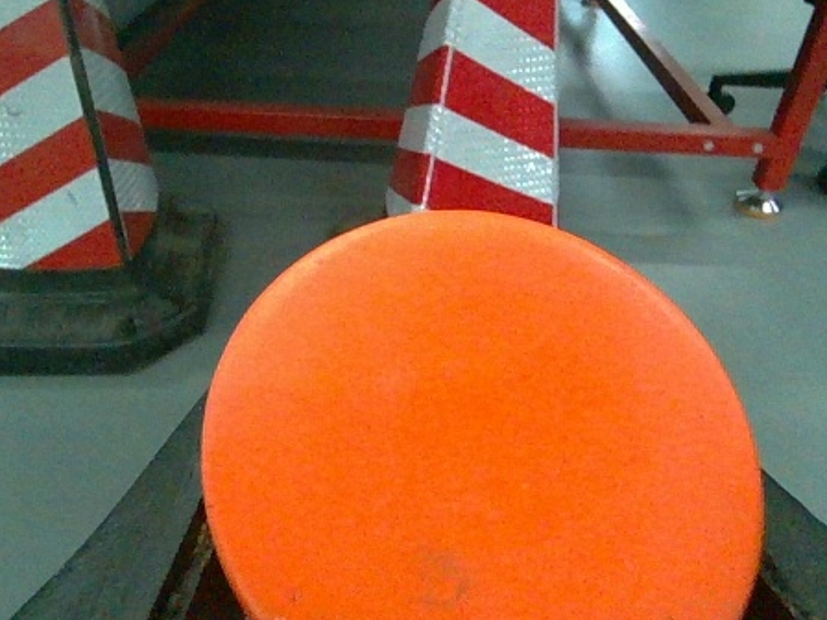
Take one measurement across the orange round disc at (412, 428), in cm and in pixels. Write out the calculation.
Actual size ≈ 4.8 cm
Endpoints: (202, 428), (750, 428)
Size in the image = 750 − 202 = 548 px
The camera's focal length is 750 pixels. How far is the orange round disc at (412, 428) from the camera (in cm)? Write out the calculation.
Distance = focal length × actual size ÷ size in the image = 750 × 4.8 ÷ 548 = 6.6 cm
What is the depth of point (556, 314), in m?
0.07
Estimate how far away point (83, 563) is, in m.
0.07
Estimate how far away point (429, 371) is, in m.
0.06
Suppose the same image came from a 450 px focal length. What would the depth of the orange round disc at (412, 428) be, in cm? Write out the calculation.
Distance = focal length × actual size ÷ size in the image = 450 × 4.8 ÷ 548 = 3.9 cm
